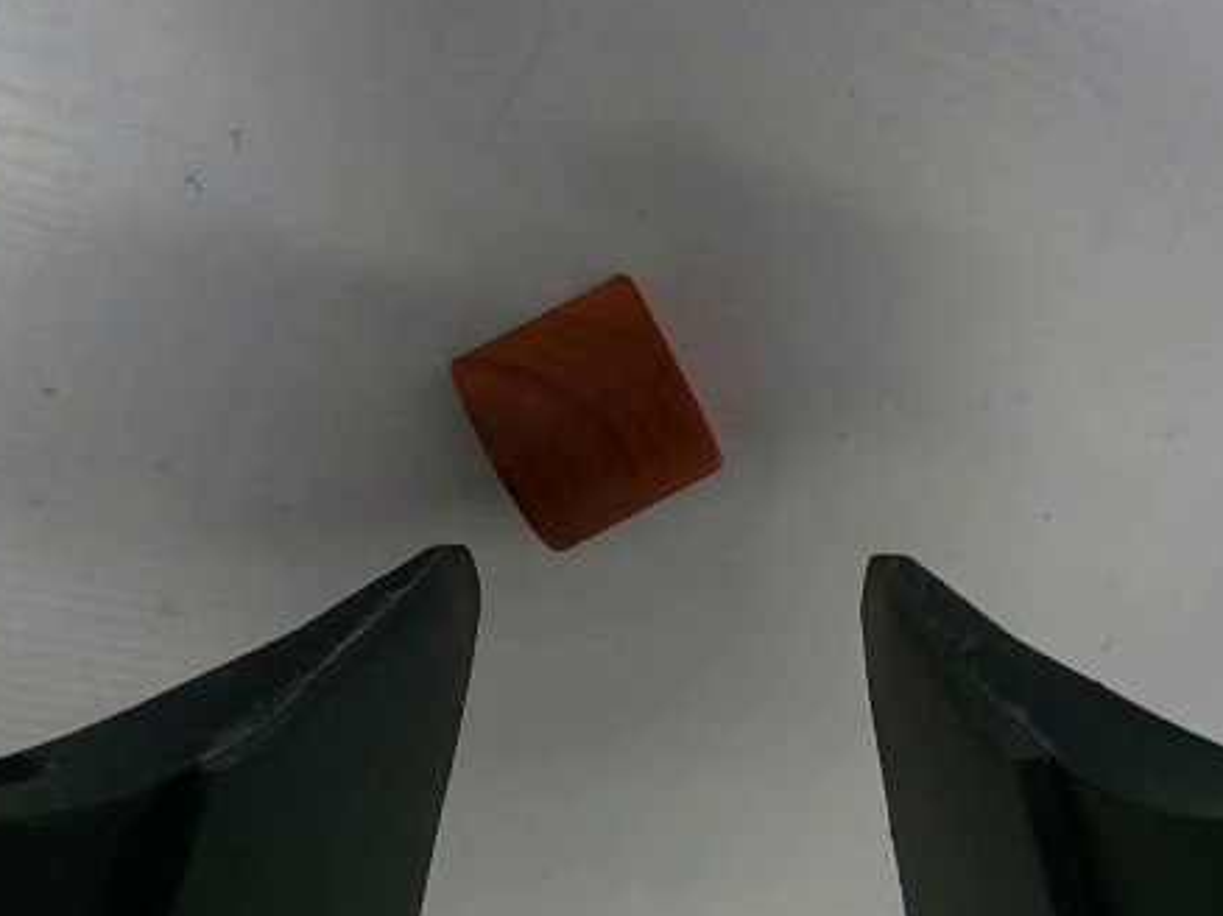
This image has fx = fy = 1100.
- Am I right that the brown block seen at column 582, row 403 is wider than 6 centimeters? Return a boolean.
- False
